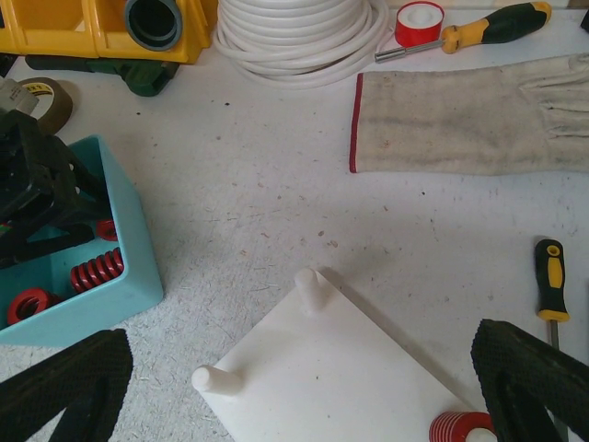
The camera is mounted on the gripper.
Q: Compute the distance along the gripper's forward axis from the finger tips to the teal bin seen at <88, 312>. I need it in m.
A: 0.122
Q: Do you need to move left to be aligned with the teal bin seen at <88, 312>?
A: yes
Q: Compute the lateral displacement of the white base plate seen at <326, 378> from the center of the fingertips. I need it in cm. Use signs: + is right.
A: 2.1
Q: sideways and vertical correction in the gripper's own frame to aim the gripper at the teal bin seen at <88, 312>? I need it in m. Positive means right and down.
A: -0.148, 0.100
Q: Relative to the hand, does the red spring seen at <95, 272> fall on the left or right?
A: left
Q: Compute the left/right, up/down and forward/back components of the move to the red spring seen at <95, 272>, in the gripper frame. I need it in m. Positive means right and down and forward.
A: -0.162, 0.093, 0.162
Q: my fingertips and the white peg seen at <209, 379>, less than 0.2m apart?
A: yes
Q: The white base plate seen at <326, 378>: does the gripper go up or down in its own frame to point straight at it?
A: down
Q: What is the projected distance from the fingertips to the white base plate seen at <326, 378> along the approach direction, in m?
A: 0.102
